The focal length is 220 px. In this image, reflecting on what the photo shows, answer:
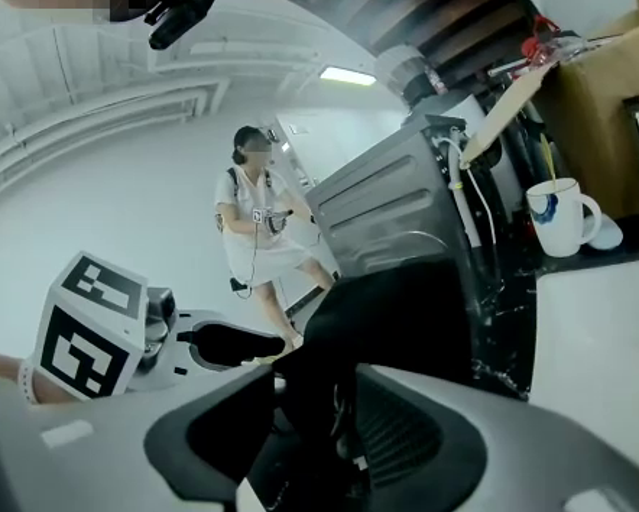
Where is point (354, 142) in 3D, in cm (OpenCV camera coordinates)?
(53.3, -167.5, 300.6)

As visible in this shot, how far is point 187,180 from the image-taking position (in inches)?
66.35

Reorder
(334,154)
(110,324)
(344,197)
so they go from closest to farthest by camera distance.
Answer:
(110,324)
(344,197)
(334,154)

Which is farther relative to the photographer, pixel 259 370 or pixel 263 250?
pixel 263 250

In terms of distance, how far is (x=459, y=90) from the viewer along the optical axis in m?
0.99

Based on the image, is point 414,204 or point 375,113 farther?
point 375,113

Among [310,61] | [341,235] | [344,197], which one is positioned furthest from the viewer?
[310,61]

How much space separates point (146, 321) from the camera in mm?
134

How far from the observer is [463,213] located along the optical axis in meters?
0.49

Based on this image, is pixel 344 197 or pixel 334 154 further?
pixel 334 154

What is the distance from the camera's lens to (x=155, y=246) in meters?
1.46

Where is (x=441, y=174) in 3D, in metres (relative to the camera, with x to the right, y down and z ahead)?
(0.301, -0.200, 0.483)

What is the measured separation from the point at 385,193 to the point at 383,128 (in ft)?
12.30

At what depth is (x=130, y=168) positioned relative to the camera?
140.7 cm

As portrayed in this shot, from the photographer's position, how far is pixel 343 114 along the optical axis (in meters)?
3.01

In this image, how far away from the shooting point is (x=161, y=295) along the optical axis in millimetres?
149

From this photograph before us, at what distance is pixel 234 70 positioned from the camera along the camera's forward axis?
161.8cm

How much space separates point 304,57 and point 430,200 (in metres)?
2.50

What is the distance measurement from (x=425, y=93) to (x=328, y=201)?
3.615 ft

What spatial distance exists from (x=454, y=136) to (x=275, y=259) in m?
1.18

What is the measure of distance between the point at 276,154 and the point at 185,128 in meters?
1.01

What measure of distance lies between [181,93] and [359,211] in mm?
1981

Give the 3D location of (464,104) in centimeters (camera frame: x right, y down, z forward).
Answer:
(81.3, -83.4, 95.0)
